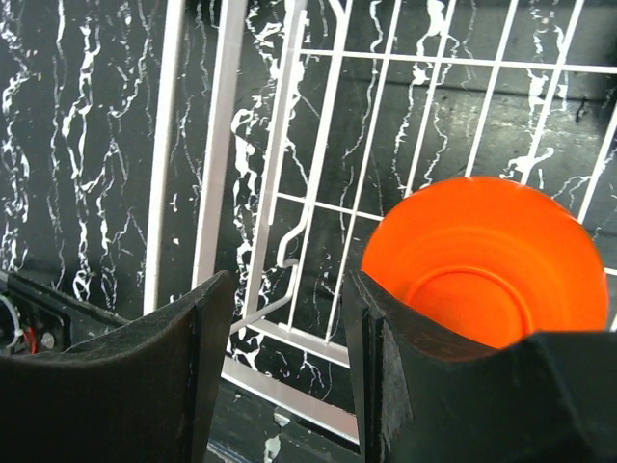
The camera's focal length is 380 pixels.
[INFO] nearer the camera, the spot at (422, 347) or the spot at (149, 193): spot at (422, 347)
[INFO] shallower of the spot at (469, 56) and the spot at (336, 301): spot at (469, 56)
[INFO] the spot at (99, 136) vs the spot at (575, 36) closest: spot at (575, 36)
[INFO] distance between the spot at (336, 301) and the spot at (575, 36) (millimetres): 210
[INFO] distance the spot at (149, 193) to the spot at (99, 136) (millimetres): 80
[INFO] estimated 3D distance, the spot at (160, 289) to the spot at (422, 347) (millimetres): 328
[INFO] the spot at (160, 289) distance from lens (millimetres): 356
